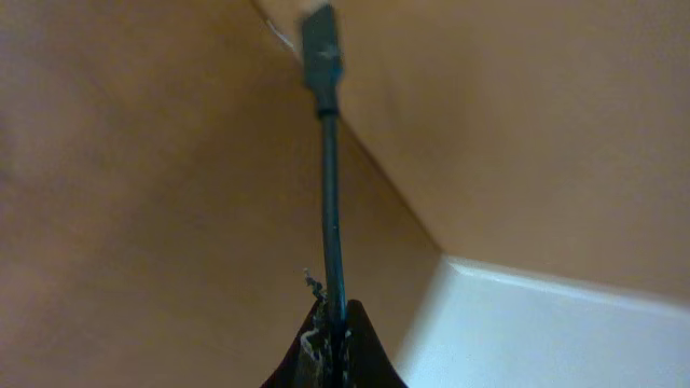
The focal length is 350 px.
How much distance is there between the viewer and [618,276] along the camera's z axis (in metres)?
0.398

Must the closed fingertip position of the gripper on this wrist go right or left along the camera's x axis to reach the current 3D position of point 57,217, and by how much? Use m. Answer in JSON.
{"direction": "left", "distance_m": 0.197}

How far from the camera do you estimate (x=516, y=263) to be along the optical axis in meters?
0.482

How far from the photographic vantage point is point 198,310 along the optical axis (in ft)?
1.015

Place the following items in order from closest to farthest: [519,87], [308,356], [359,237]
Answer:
[308,356] → [519,87] → [359,237]

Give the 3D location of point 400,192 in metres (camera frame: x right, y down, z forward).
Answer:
(0.076, -0.003, 0.486)

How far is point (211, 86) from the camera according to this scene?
0.993 ft

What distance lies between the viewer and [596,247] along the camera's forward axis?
1.237ft

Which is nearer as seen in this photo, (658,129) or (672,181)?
(658,129)

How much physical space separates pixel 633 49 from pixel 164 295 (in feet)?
1.239

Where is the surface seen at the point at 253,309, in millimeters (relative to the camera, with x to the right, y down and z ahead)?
(-92, 115, 348)

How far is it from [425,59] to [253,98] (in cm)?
16.0

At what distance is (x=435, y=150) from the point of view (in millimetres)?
379

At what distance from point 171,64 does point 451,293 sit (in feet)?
1.536

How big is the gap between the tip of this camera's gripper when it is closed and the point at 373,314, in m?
0.400

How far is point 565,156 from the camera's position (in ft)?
0.991

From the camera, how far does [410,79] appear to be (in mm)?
317

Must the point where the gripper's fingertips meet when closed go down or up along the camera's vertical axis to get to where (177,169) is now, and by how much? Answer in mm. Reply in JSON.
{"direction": "up", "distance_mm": 54}

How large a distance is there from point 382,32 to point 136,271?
277mm

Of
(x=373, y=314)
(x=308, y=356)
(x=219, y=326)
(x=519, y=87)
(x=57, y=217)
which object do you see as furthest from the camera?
(x=373, y=314)

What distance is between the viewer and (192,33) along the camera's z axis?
288 mm

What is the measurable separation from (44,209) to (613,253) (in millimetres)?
512

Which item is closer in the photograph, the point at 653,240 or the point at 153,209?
the point at 153,209

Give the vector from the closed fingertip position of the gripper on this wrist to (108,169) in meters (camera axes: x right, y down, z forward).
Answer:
(-0.174, -0.052, 0.160)

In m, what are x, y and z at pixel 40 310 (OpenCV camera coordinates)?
(-0.207, 0.079, 0.235)

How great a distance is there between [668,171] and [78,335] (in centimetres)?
45.9
